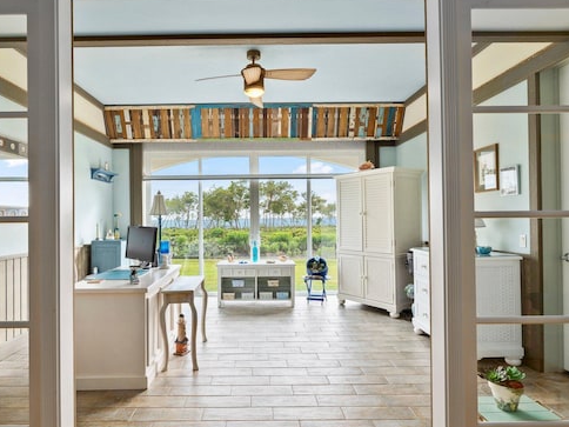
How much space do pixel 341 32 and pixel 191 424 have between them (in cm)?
327

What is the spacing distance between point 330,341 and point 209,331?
1.39 meters

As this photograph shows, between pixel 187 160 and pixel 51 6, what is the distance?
5.14 m

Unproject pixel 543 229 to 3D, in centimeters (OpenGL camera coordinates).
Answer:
(110, -7, -183)

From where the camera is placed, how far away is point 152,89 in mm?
5182

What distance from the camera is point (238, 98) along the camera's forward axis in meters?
5.70

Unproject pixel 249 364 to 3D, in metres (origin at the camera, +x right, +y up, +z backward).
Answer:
(-0.31, -1.30, -3.51)

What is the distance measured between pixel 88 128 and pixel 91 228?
4.47 feet

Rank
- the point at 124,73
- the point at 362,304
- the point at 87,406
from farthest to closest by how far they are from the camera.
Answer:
the point at 362,304 → the point at 124,73 → the point at 87,406

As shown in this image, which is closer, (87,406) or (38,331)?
(38,331)

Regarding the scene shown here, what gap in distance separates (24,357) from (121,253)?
14.5ft

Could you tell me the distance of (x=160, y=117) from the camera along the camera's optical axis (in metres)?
6.00

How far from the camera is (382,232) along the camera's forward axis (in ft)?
18.1

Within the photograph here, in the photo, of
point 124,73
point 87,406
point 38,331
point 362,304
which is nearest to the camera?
point 38,331

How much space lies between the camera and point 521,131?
1.81 meters

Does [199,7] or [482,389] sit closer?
[482,389]

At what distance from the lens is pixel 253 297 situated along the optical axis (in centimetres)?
601

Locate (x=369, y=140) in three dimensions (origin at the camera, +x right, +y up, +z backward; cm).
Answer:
(134, 116, -662)

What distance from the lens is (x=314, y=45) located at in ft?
12.5

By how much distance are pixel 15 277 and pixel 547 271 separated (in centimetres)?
218

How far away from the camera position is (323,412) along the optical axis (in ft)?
8.52

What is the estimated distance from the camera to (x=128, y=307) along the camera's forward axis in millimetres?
2974
